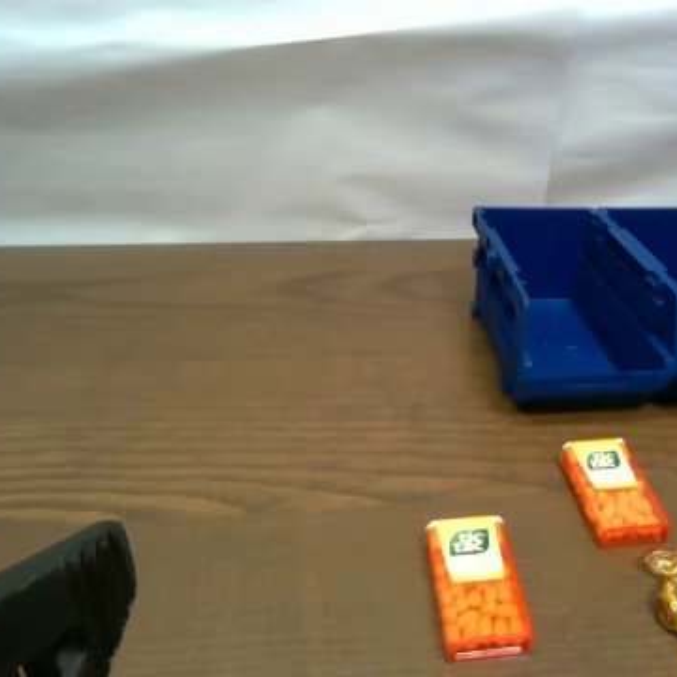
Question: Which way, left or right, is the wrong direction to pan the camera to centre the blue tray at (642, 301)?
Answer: left

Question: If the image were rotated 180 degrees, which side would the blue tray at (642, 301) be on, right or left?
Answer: left

